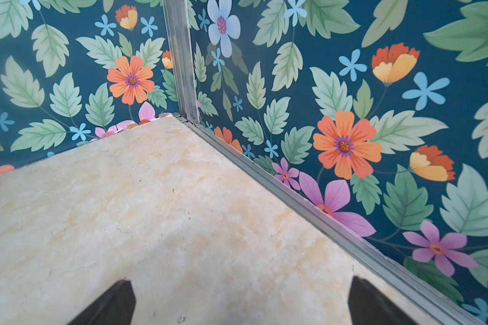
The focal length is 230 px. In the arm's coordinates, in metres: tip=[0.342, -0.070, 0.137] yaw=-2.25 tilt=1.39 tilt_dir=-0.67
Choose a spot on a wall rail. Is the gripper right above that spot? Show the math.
Wall rail: pixel (356, 242)
Going straight down, the gripper lands: below the image
Gap right in the image ~ 0.145 m
Gap up in the image ~ 0.124 m
Image right, in the arm's axes = (cos(yaw), sin(yaw)) = (cos(-2.25), sin(-2.25)) = (-0.628, -0.778)
Image up, in the arm's axes = (-sin(yaw), cos(yaw)) = (0.778, -0.628)
Move = gap right * image right + gap up * image up = 0.145 * (-0.628, -0.778) + 0.124 * (0.778, -0.628) = (0.005, -0.191) m
New position = tip + move = (0.342, -0.070) + (0.005, -0.191) = (0.347, -0.261) m
Distance to move = sqrt(0.005**2 + (-0.191)**2) = 0.191 m
Lined up (within 0.02 m)? 0.191 >= 0.02, so no
